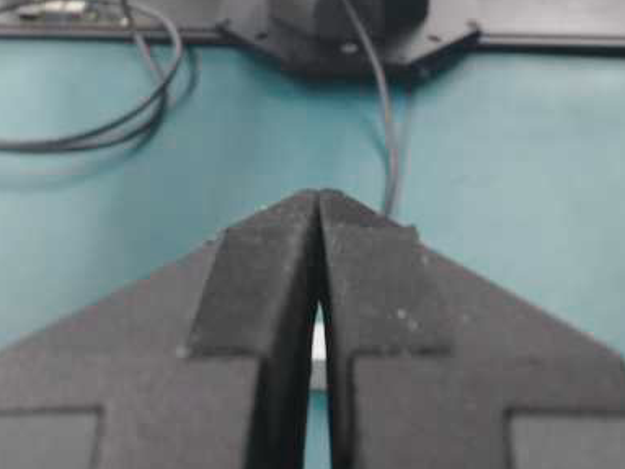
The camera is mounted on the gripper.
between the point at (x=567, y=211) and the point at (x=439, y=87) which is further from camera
The farther one is the point at (x=439, y=87).
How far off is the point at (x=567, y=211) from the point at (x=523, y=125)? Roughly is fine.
I get 4 inches.
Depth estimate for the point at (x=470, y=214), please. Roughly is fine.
Looks like 24 inches.
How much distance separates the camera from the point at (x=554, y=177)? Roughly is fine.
Estimated at 25 inches.
